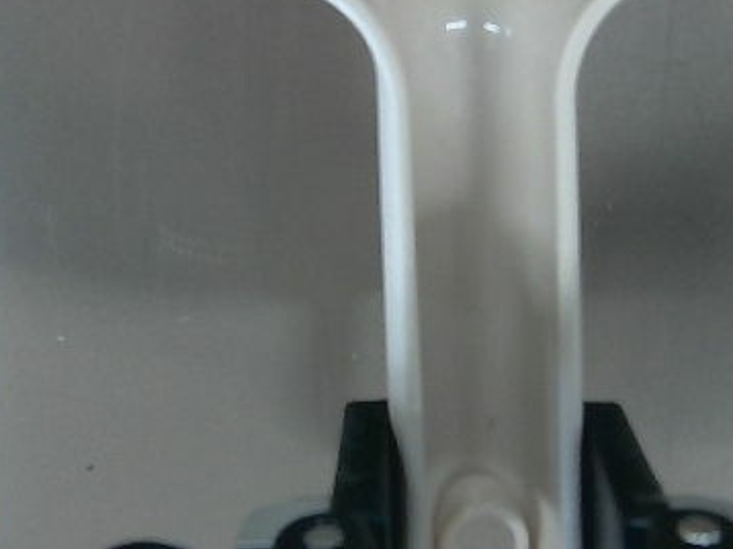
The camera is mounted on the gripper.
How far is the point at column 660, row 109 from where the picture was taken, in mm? Roughly 213 millimeters.
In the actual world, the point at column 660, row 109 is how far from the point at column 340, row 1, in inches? 4.0 inches
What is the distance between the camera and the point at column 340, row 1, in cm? Approximately 13.8 centimeters.
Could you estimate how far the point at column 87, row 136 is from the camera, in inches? Depth: 8.4 inches.
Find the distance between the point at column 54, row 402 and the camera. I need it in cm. 23.0 centimeters from the camera.
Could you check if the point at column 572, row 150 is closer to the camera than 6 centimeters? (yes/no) No.
